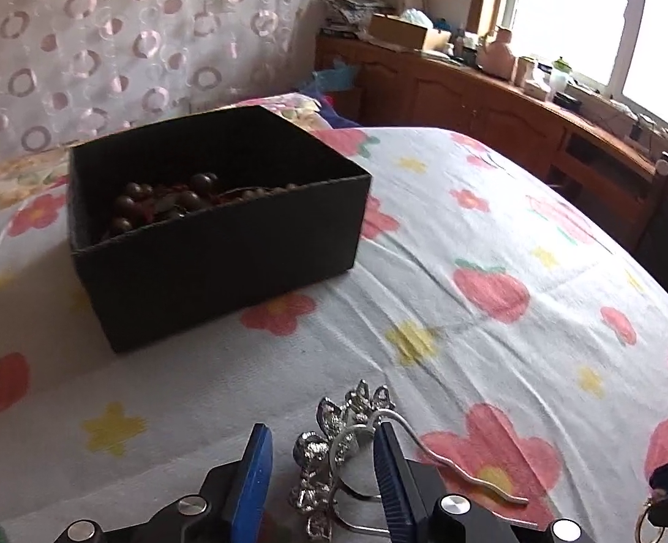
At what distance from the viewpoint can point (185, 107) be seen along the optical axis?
180.2 cm

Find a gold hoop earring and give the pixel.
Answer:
(651, 526)

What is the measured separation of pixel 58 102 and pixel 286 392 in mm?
2004

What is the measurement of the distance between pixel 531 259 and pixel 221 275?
0.206 meters

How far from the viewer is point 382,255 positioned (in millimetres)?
216

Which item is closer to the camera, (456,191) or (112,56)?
(456,191)

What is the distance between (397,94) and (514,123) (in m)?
0.625

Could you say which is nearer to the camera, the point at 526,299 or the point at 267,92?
the point at 526,299

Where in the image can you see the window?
(632,16)

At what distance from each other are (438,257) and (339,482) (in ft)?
0.487

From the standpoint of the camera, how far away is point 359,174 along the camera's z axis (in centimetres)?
17.0

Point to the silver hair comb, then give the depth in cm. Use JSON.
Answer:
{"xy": [337, 461], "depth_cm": 11.3}

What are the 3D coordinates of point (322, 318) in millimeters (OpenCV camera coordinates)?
(-5, 21, 173)

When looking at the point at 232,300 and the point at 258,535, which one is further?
the point at 232,300

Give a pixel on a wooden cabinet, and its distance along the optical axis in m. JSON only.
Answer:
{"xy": [509, 100], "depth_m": 1.193}

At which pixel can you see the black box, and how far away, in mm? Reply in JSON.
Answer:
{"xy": [213, 229], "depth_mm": 136}

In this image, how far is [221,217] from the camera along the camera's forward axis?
0.440ft

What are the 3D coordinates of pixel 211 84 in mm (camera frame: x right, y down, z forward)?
(-637, -1040, 1789)

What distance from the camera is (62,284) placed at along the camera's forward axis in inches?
6.79

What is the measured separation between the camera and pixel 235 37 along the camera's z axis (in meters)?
1.678

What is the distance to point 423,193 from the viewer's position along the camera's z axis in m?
0.287

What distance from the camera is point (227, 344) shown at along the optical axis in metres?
0.155
